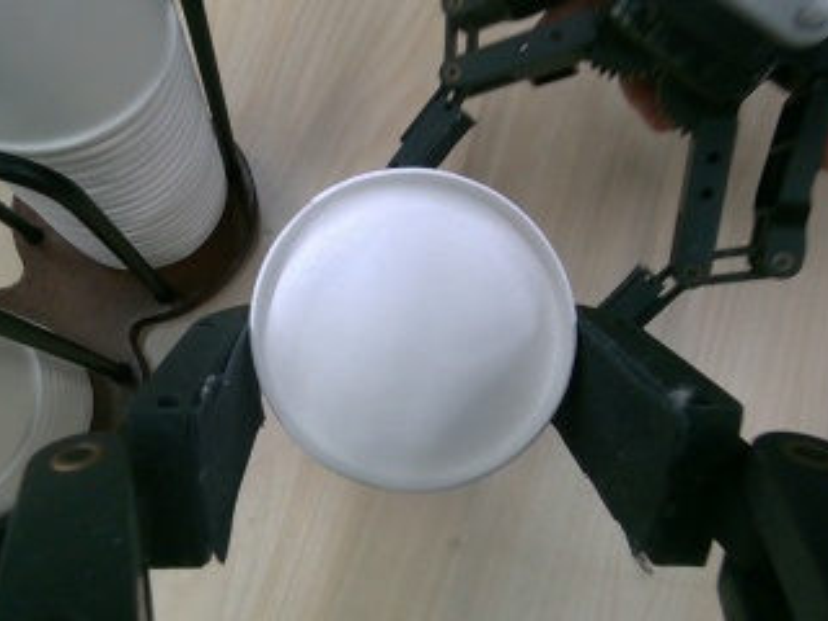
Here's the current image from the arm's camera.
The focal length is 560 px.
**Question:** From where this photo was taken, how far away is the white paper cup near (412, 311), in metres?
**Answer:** Close to 0.090 m.

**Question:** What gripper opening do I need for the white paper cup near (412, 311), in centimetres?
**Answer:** Best guess: 5.2 cm.

